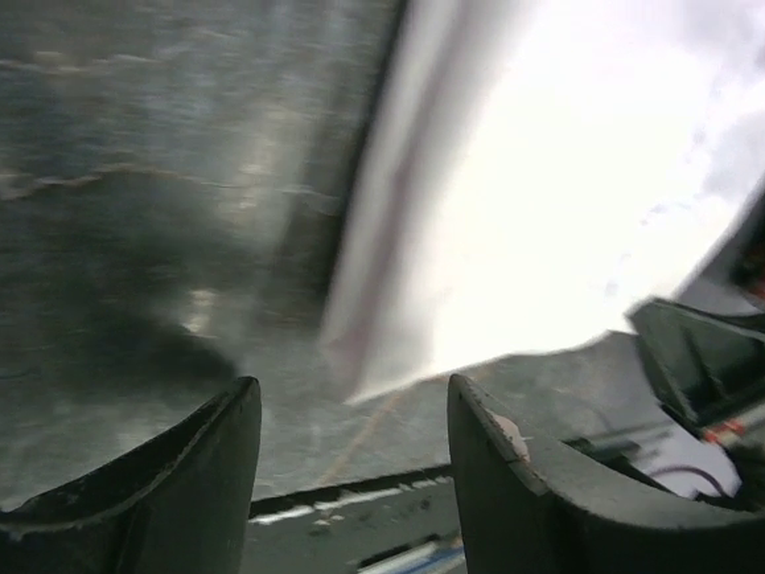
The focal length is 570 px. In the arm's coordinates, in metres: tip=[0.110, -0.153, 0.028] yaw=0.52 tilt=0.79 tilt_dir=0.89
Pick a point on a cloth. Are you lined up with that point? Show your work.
Cloth: pixel (588, 126)
Going straight down, the gripper lands at: (299, 352)
Gap right in the image ≈ 0.086 m
Gap up in the image ≈ 0.052 m
Image right, in the arm's axes = (cos(yaw), sin(yaw)) = (cos(0.52), sin(0.52)) = (0.868, 0.497)
Image up, in the arm's axes = (-sin(yaw), cos(yaw)) = (-0.497, 0.868)
Move = gap right × image right + gap up × image up = 0.086 × (0.868, 0.497) + 0.052 × (-0.497, 0.868) = (0.049, 0.088) m
New position = tip + move = (0.110, -0.153) + (0.049, 0.088) = (0.159, -0.065) m
Distance to move = √(0.049² + 0.088²) = 0.101 m
Lined up (within 0.02 m)? 0.101 ≥ 0.02, so no
